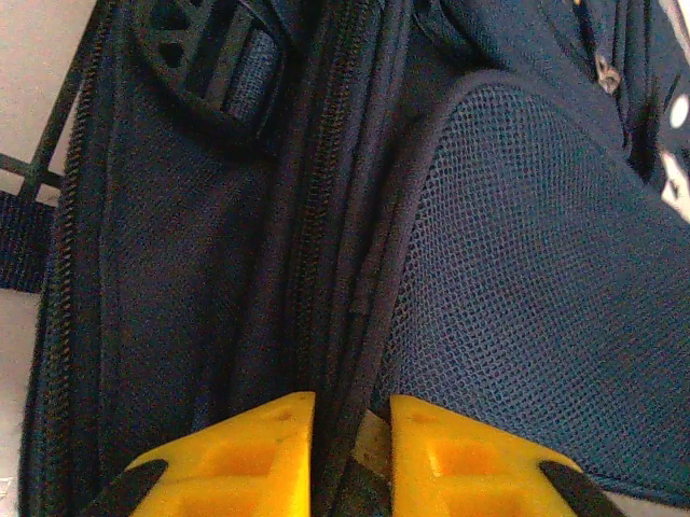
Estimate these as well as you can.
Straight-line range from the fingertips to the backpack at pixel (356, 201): 2 in.
